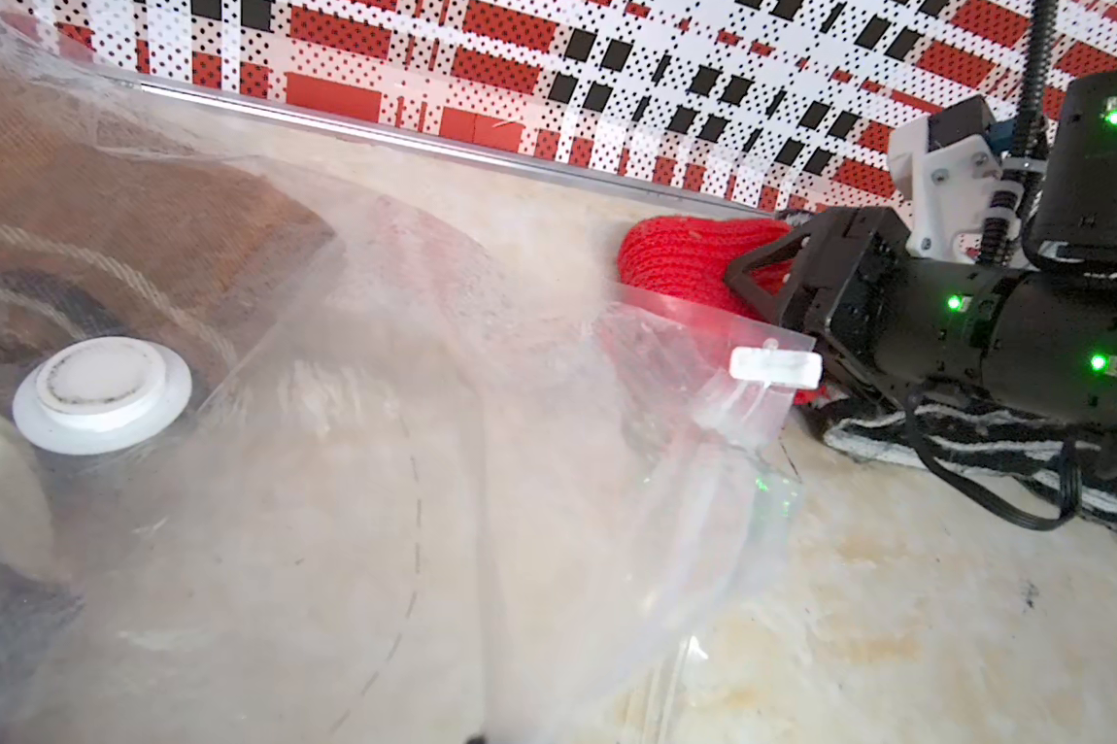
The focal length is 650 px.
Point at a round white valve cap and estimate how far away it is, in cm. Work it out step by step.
Location: (113, 388)
Edge pixels: (90, 339), (112, 449)
Size in the image = √((112 − 90)² + (449 − 339)²) = 112 px
Actual size ≈ 3.8 cm
Depth = focal length × actual size / size in the image = 650 × 3.8 / 112 = 22.1 cm
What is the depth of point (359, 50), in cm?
46.8
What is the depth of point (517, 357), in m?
0.370
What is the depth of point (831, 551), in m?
0.371
